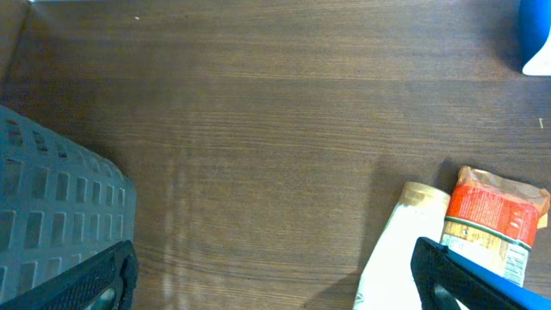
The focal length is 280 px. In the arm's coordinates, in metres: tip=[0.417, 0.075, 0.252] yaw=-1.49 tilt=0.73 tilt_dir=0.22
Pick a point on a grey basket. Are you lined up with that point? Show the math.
Grey basket: pixel (67, 193)
Where the gripper would land, going straight down: (301, 238)
Offset right in the picture ~ -0.199 m
Offset up in the picture ~ 0.039 m
Picture right, in the arm's axes = (cos(yaw), sin(yaw)) = (cos(-1.49), sin(-1.49)) = (0.081, -0.997)
Picture up, in the arm's axes = (-sin(yaw), cos(yaw)) = (0.997, 0.081)
Move = offset right * picture right + offset up * picture up = -0.199 * (0.081, -0.997) + 0.039 * (0.997, 0.081) = (0.023, 0.202) m
Goal = tip + move = (0.417, 0.075) + (0.023, 0.202) = (0.440, 0.277) m
Length of the move = sqrt(0.023**2 + 0.202**2) = 0.203 m
Lined up (within 0.02 m)? 0.203 >= 0.02, so no
